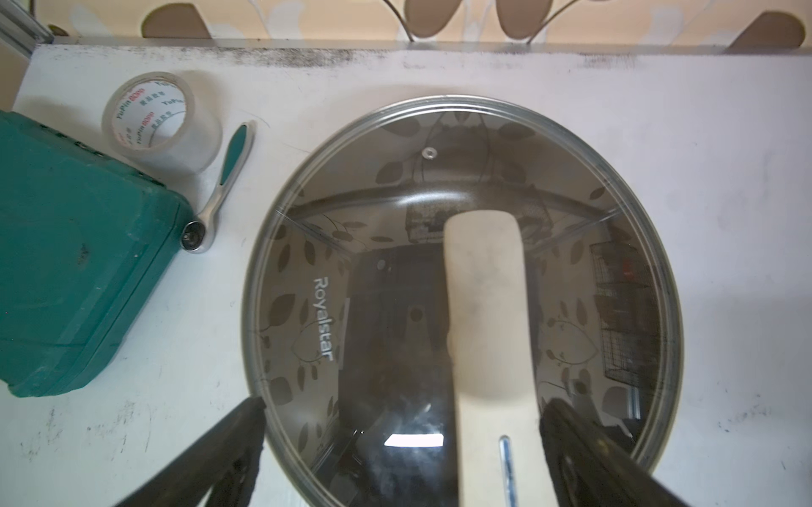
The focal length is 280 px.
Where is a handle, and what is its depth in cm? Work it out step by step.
Pixel: (500, 453)
Edge pixels: (452, 362), (531, 356)
Size in the image = √((531 - 452)² + (362 - 356)²) = 79 px
Physical size ≈ 4.0 cm
Distance from the camera = focal length × physical size / size in the image = 280 × 4.0 / 79 = 14.2 cm
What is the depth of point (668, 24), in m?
0.364
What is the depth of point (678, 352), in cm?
19.2
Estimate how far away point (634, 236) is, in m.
0.215
